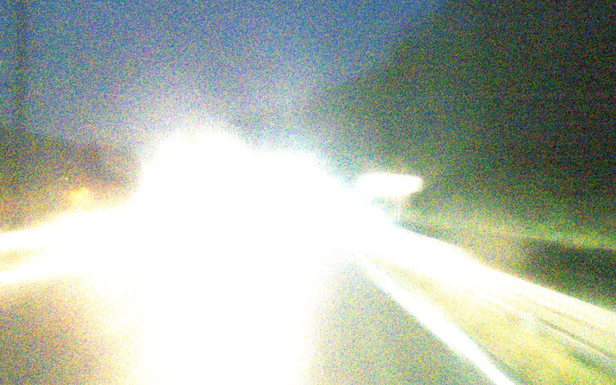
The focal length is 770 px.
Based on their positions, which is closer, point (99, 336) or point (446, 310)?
point (99, 336)

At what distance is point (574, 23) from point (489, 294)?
1924 cm

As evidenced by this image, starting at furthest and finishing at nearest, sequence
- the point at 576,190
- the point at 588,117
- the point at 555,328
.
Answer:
the point at 588,117
the point at 576,190
the point at 555,328

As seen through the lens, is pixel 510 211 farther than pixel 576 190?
Yes

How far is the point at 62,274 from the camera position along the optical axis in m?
15.9

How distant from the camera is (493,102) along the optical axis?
2861 cm

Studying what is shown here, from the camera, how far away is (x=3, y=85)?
28794mm

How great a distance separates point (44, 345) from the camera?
314 inches

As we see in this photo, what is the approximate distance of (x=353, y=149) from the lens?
3348 cm

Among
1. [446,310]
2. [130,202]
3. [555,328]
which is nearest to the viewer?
[555,328]

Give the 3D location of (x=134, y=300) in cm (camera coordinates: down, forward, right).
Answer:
(158, 1191, -267)

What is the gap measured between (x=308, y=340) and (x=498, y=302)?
2.84m

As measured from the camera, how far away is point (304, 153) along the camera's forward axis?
3354 centimetres

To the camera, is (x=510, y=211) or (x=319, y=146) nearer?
(x=510, y=211)

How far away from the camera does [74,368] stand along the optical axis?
22.7 ft

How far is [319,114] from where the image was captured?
33.5 meters

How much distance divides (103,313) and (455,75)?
81.8 feet

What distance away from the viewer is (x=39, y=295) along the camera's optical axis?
40.5ft

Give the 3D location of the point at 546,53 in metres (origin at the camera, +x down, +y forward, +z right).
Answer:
(-4.99, 28.86, 8.97)

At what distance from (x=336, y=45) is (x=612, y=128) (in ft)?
61.9

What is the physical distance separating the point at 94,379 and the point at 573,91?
698 inches

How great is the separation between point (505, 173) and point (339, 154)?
35.7 ft

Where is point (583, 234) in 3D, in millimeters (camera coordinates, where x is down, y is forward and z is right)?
(740, 14129, 5098)
